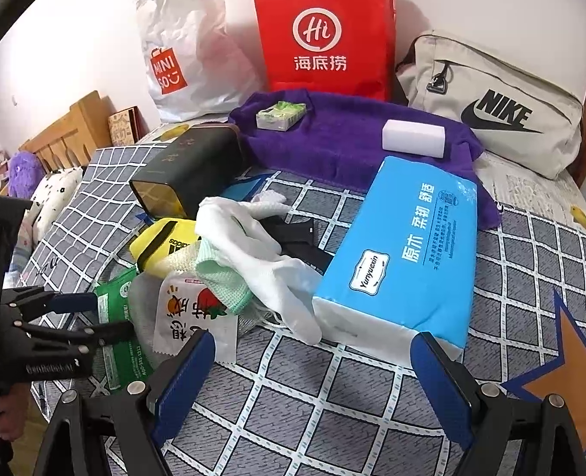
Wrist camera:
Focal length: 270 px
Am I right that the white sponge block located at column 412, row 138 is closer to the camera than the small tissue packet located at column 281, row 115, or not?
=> yes
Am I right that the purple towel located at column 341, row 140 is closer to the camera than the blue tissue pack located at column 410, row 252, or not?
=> no
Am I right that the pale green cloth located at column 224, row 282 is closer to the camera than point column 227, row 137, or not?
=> yes
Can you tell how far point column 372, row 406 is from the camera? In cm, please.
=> That's 13.3cm.
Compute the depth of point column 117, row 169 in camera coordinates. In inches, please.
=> 15.6in.
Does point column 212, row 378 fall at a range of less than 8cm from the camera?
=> no
